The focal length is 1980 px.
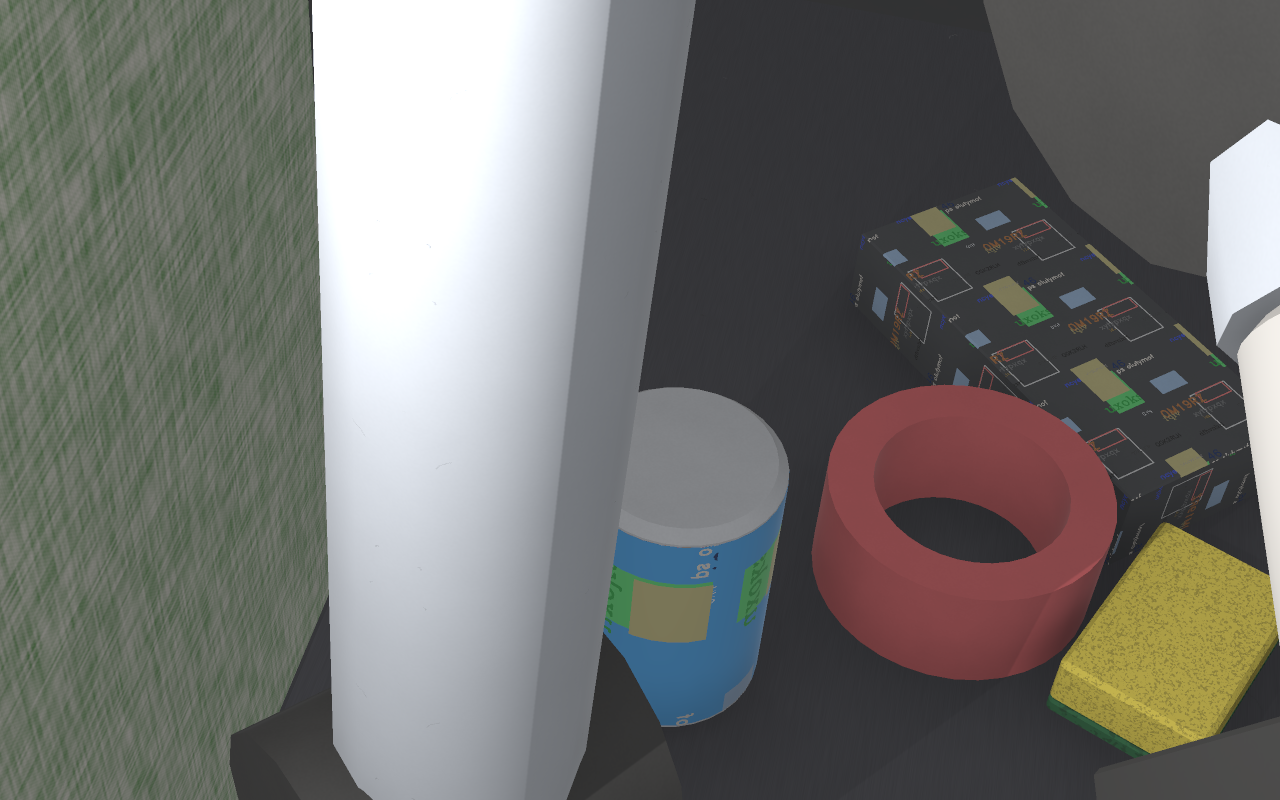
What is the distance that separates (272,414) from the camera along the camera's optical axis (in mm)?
1252

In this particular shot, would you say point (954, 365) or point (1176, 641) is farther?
point (954, 365)

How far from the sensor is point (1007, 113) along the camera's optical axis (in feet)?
3.323

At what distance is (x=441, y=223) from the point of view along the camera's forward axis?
1.201ft

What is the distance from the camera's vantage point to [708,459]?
2.218 feet

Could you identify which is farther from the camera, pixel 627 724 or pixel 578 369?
pixel 627 724

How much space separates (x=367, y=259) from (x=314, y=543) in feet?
3.483

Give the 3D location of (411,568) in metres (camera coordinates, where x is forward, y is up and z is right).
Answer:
(0.445, -0.038, -0.051)

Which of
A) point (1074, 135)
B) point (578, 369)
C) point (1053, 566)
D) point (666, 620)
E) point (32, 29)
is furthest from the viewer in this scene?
point (32, 29)

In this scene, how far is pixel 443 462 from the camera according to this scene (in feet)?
1.366

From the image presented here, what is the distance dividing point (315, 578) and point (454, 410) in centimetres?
106.7

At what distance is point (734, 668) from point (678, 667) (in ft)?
0.086

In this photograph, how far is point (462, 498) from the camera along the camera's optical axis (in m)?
0.424

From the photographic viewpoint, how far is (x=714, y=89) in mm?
1010

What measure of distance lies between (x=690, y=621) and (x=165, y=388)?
45.9 cm

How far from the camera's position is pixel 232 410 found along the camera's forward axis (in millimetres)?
1168

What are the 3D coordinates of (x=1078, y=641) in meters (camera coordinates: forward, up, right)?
(0.737, -0.090, 0.163)
